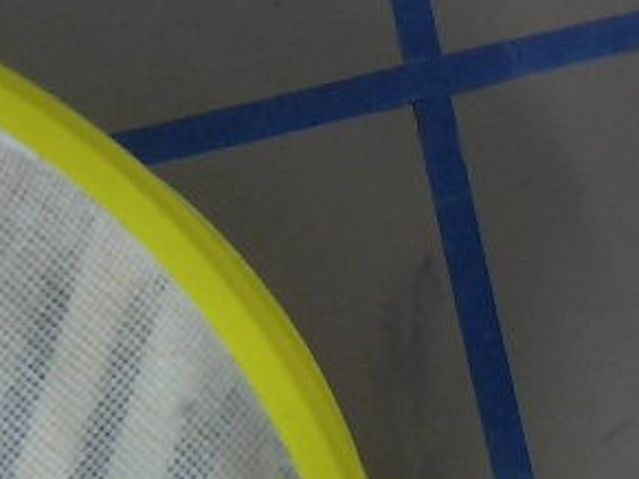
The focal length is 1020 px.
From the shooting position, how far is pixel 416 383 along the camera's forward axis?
26.0cm

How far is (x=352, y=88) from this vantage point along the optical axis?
268 mm

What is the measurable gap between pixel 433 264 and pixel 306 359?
0.436ft

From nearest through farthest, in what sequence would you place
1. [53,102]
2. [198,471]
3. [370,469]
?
[53,102] → [198,471] → [370,469]

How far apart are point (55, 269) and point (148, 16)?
11.5 centimetres

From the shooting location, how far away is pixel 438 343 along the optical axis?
0.261 m

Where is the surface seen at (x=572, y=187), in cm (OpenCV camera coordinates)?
(6.5, -1.3, 26.5)

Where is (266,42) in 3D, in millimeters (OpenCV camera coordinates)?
(-14, -50, 268)

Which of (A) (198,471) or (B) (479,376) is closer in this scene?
(A) (198,471)

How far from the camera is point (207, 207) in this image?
26.5 centimetres

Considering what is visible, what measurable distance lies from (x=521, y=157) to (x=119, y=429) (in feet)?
0.455

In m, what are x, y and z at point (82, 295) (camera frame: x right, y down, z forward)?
(-0.040, 0.009, 0.171)

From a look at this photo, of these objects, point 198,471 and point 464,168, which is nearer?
point 198,471

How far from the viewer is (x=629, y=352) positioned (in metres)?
0.261

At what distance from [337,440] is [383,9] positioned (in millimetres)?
162

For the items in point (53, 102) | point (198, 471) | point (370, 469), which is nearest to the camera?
point (53, 102)

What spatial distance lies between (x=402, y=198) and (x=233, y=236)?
45 mm

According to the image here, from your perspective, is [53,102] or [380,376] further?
[380,376]

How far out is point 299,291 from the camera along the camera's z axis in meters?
0.262

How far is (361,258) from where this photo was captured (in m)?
0.263

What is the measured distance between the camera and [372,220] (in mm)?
264

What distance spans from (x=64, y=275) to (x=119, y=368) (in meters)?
0.018

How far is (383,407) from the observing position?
25.9 cm
